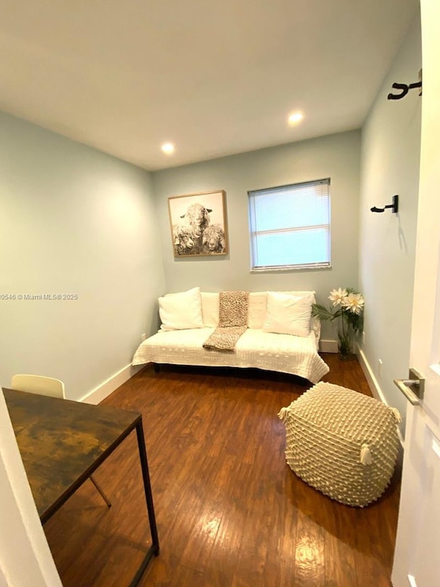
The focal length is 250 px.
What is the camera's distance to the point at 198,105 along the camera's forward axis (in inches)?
75.3

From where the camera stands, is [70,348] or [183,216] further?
[183,216]

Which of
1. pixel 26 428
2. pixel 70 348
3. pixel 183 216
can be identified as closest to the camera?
pixel 26 428

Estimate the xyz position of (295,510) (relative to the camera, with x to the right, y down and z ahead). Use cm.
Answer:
(41, 117, 132)

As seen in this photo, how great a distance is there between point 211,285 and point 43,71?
247 cm

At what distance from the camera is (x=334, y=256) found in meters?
2.93

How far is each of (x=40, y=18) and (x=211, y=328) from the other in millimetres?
2713

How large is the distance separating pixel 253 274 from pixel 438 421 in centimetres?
262

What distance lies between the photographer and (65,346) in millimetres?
2163

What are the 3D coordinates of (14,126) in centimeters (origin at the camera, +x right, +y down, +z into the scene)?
(-151, -123, 182)

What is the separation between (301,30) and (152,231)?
2.48 m

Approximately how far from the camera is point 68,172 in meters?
2.23

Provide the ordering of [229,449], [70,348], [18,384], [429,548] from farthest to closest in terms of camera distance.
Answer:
[70,348], [229,449], [18,384], [429,548]

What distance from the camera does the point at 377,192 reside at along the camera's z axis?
2.00m

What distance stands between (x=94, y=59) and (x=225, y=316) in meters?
2.47

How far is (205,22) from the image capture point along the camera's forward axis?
1.24 metres

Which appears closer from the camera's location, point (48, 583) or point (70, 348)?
point (48, 583)

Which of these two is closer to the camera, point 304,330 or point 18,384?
point 18,384

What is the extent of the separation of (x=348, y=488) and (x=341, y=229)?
2.46 metres

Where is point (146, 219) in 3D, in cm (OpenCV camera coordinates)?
(-96, -96, 323)

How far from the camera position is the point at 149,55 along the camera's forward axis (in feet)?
4.59

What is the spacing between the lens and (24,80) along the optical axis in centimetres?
150

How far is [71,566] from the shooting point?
1136mm
